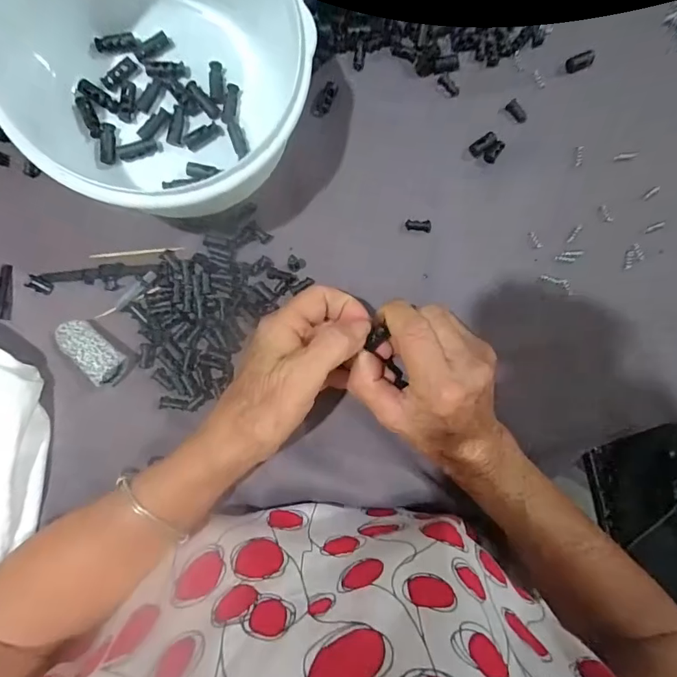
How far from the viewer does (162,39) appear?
282 mm

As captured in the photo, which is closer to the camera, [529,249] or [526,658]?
[526,658]

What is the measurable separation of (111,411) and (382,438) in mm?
184

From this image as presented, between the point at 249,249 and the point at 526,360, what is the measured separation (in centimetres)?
22.0

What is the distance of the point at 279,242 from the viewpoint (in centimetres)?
30.1

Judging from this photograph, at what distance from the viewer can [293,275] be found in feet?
0.988

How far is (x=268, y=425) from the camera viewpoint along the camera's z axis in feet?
0.743

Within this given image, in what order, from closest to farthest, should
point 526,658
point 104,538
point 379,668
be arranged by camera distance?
point 379,668 < point 526,658 < point 104,538

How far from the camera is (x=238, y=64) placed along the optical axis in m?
0.295

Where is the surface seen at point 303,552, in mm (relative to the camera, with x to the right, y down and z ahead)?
(-20, 123, 249)

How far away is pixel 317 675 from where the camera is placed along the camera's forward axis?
173mm

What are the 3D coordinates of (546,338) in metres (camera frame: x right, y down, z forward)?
(0.156, 0.000, 0.327)

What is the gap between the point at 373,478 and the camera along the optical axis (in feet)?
0.995

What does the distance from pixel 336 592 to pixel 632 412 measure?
267 mm

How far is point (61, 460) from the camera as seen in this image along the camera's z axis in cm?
28.9

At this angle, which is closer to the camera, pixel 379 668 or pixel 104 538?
pixel 379 668

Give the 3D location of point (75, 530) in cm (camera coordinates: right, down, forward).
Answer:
(-15.3, 11.2, 25.2)

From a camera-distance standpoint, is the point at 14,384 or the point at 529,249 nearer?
the point at 14,384

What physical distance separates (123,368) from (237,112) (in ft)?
0.615

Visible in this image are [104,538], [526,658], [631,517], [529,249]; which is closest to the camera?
[526,658]

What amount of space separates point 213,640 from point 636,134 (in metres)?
0.418

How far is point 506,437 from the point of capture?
29.0cm

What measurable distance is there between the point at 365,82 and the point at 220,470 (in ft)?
0.895
